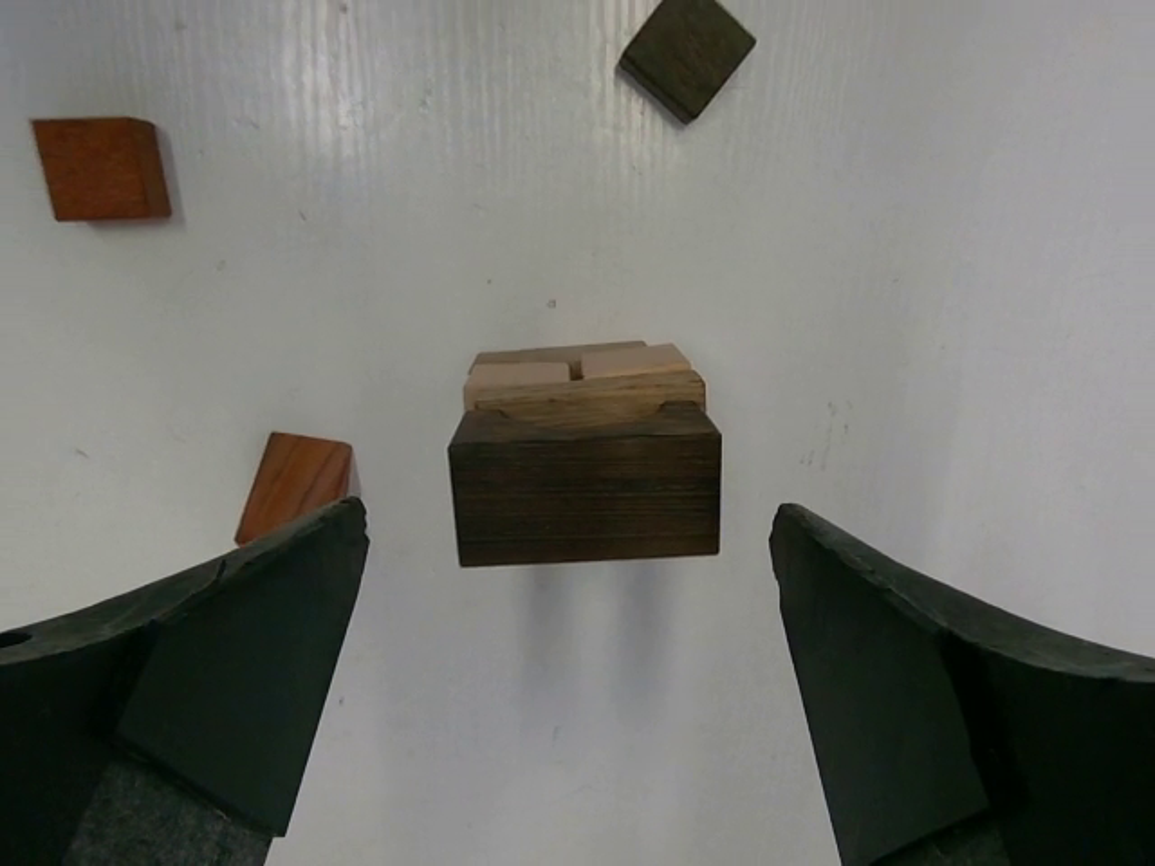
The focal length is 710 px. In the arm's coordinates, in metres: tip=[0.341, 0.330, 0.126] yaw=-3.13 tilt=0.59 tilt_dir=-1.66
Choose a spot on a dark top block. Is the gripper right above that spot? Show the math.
Dark top block: at (585, 484)
Going straight down, the gripper lands at: (565, 504)
Error right in the picture ~ 0.004 m
Error up in the picture ~ 0.005 m
Picture right, in the arm's axes = (cos(yaw), sin(yaw)) = (cos(-3.13), sin(-3.13)) = (-1.000, -0.012)
Picture up, in the arm's axes = (-sin(yaw), cos(yaw)) = (0.012, -1.000)
Move = error right * picture right + error up * picture up = 0.004 * (-1.000, -0.012) + 0.005 * (0.012, -1.000) = (-0.004, -0.005) m
Target = tip + move = (0.341, 0.330) + (-0.004, -0.005) = (0.337, 0.325) m
Length of the move = sqrt((-0.004)**2 + (-0.005)**2) = 0.006 m
Lined up (within 0.02 m)? 0.006 < 0.02, so yes
